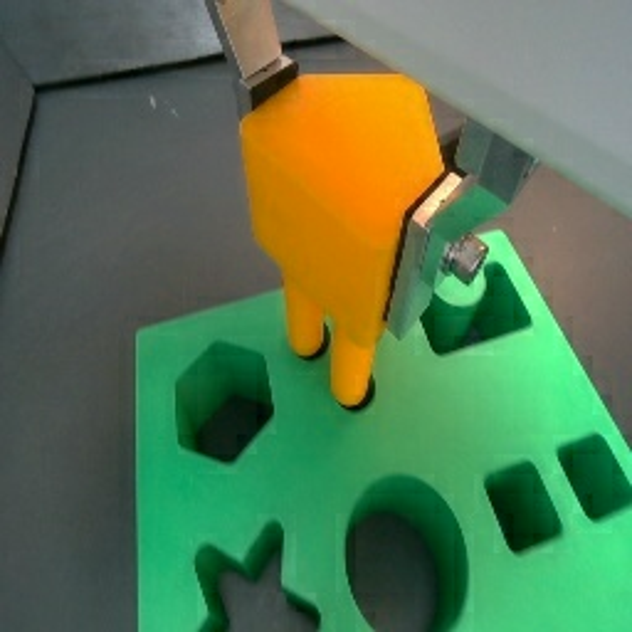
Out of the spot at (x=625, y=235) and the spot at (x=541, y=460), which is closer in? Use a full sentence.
Weighing the spot at (x=625, y=235) against the spot at (x=541, y=460) for camera distance, the nearer is the spot at (x=541, y=460).
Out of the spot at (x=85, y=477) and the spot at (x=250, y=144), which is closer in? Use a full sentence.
Weighing the spot at (x=85, y=477) against the spot at (x=250, y=144) for camera distance, the nearer is the spot at (x=250, y=144).
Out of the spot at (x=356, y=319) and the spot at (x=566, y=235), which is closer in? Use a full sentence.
Weighing the spot at (x=356, y=319) against the spot at (x=566, y=235) for camera distance, the nearer is the spot at (x=356, y=319).
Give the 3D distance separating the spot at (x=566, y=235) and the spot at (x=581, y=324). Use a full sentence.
Measured point to point, the spot at (x=566, y=235) and the spot at (x=581, y=324) are 67 millimetres apart.
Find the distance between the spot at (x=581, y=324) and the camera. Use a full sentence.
From the viewpoint of this photo, the spot at (x=581, y=324) is 276 millimetres away.
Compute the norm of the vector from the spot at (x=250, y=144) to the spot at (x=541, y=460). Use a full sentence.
Measured point to point, the spot at (x=250, y=144) and the spot at (x=541, y=460) are 170 millimetres apart.
